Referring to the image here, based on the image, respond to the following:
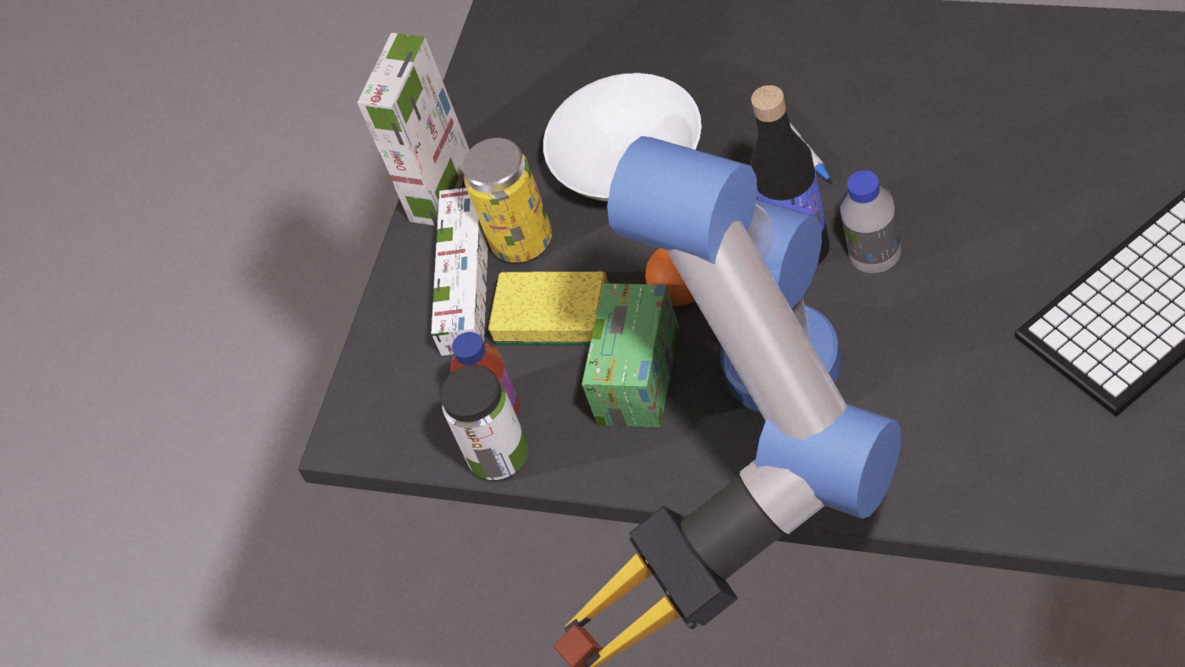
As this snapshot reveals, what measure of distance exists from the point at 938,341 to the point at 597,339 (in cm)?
32.8

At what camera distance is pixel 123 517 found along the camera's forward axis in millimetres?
3428

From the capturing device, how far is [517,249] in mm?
2299

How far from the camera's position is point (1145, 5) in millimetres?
3593

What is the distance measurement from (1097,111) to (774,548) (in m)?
1.059

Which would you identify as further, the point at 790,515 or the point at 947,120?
the point at 947,120

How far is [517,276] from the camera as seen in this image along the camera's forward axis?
2277 mm

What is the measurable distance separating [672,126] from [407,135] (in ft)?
0.959

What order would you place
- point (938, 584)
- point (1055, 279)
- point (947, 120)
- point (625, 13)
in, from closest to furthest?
point (1055, 279) < point (947, 120) < point (625, 13) < point (938, 584)

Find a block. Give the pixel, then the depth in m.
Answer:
[576,647], 1.931 m

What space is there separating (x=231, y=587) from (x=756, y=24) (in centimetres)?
132.8

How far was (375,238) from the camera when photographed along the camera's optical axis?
364.6 centimetres

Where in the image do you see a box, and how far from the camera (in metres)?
(414, 125), 2.272 metres

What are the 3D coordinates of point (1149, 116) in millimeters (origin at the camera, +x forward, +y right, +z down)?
(2265, 561, -219)

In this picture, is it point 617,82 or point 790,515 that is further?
point 617,82

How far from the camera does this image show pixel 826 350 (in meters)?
2.140

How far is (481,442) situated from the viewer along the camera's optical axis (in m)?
2.113

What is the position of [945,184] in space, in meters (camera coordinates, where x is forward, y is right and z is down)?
(2.268, 0.356, -0.150)

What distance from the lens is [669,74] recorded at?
2.431 metres
